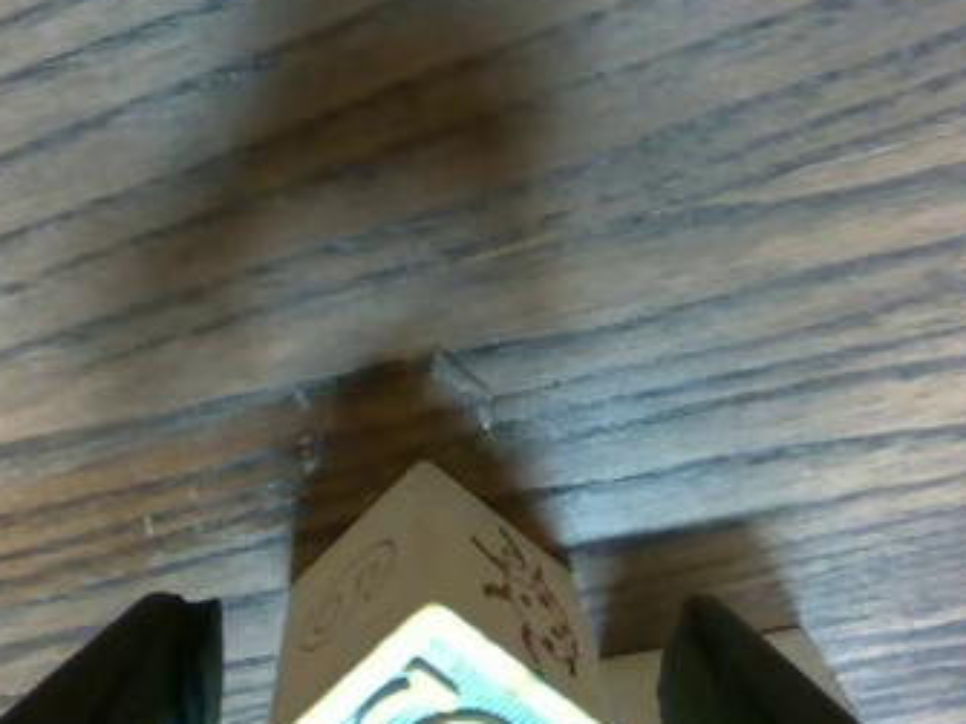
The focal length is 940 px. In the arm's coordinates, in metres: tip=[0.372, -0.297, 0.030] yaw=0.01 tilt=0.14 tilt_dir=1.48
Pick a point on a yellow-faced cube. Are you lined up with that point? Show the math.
Yellow-faced cube: at (442, 719)
Going straight down, the gripper lands at: (400, 592)
Gap right in the image ≈ 0.005 m
Gap up in the image ≈ -0.014 m
Image right, in the arm's axes = (cos(yaw), sin(yaw)) = (cos(0.01), sin(0.01)) = (1.000, 0.010)
Image up, in the arm's axes = (-sin(yaw), cos(yaw)) = (-0.010, 1.000)
Move = gap right * image right + gap up * image up = 0.005 * (1.000, 0.010) + (-0.014) * (-0.010, 1.000) = (0.005, -0.014) m
Goal = tip + move = (0.372, -0.297) + (0.005, -0.014) = (0.377, -0.311) m
Distance to move = sqrt(0.005^2 + (-0.014)^2) = 0.015 m
Lined up (within 0.02 m)? 0.015 < 0.02, so yes
